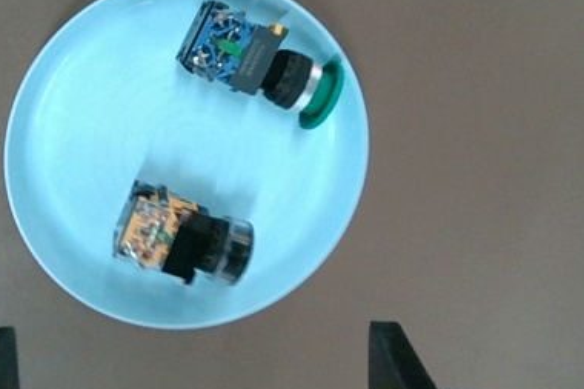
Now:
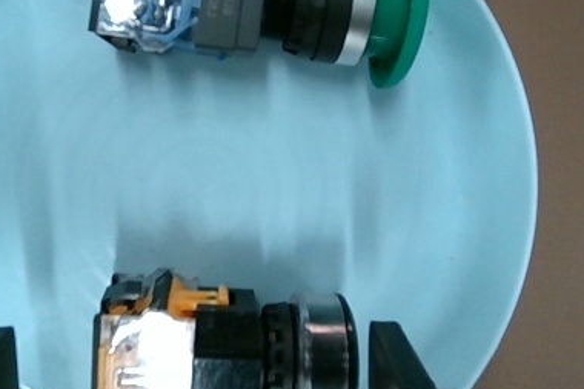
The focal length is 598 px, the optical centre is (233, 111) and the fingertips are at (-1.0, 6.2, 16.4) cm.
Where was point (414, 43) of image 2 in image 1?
[326, 113]
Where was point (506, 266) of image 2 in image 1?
[328, 235]
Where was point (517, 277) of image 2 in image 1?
[331, 242]
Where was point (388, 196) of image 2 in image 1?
[286, 181]
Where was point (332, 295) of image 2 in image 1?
[247, 222]
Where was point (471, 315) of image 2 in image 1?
[306, 252]
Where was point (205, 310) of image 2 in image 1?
[185, 210]
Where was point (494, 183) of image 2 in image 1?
[338, 191]
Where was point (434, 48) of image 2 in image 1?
[334, 117]
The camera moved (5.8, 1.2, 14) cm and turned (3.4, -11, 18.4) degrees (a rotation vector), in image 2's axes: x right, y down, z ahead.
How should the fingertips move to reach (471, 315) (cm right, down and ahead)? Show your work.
Match in image 1: (306, 252)
Lens distortion: small
Corrected for the turn = (306, 252) rotated by (-3.4, 11, -18.4) degrees = (477, 246)
Disparity in y = 246 - 315 = -69 px
Pixels from centre = 246 - 111 = 135 px
Depth = (focal length * move down - pixels from centre * move ahead) / disparity = (598 * 1.2 - 135 * 14) / (-69) = (717.6 - 1890) / (-69) = -1172.4 / (-69) = 17.0 cm
Right of the camera = (x - centre x) * depth / focal length = (471 - 233) * 17.0 / 598 = 6.8 cm
Down from the camera = (y - centre y) * depth / focal length = (315 - 111) * 17.0 / 598 = 5.8 cm
From the fingertips = (right, down, depth) - fingertips = (6.8, 5.8, 17.0) - (-1.0, 6.2, 16.4) = (7.8, -0.4, 0.6) cm
Between the fingers? no
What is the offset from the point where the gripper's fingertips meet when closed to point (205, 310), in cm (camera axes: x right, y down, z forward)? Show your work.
Match in image 1: (185, 210)
Lens distortion: small
Corrected for the turn = (185, 210) rotated by (-3.4, 11, -18.4) degrees = (339, 239)
Disparity in x = 339 - 205 = 134 px
Pixels from centre = 339 - 233 = 106 px
Depth = (focal length * move right - pixels from centre * move ahead) / disparity = (598 * 5.8 - 106 * 14) / 134 = (3468.4 - 1484) / 134 = 1984.4 / 134 = 14.8 cm
Right of the camera = (x - centre x) * depth / focal length = (205 - 233) * 14.8 / 598 = -0.7 cm
Down from the camera = (y - centre y) * depth / focal length = (310 - 111) * 14.8 / 598 = 4.9 cm
From the fingertips = (right, down, depth) - fingertips = (-0.7, 4.9, 14.8) - (-1.0, 6.2, 16.4) = (0.3, -1.3, -1.6) cm
Between the fingers? maybe
